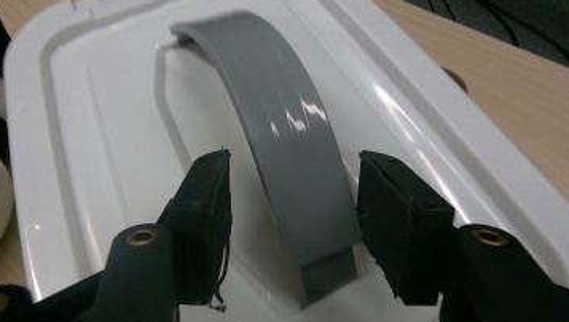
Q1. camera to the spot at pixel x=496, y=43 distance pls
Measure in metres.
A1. 0.333 metres

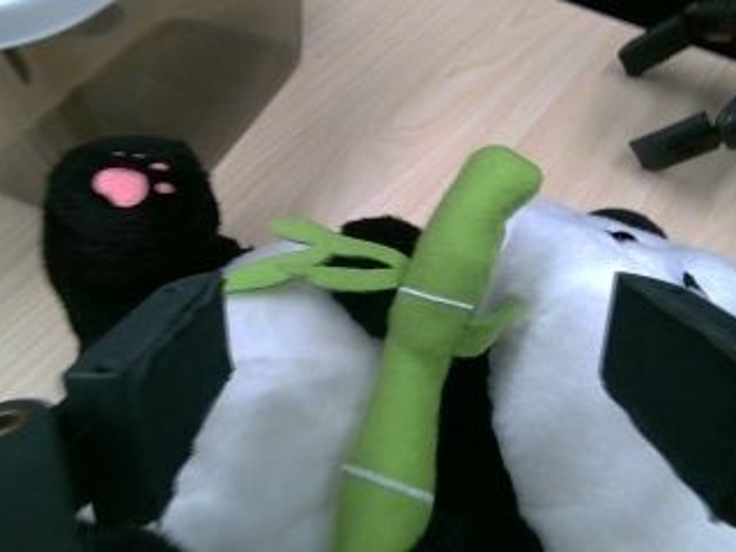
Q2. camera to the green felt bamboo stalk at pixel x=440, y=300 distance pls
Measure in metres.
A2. 0.107 metres

